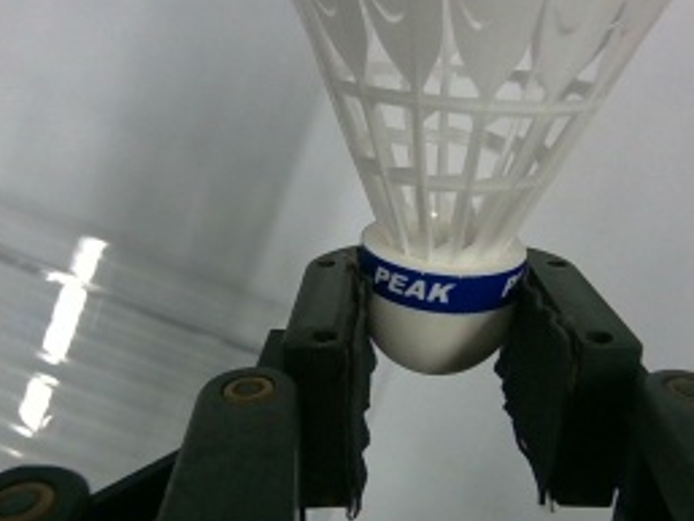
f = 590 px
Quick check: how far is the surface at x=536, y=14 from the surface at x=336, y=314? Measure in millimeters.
45
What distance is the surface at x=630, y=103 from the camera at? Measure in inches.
8.8
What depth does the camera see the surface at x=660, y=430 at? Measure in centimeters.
6.3
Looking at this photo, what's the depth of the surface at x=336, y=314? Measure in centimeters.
8.3
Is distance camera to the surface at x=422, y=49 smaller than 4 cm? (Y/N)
N.
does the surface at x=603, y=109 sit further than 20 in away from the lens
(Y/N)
N.
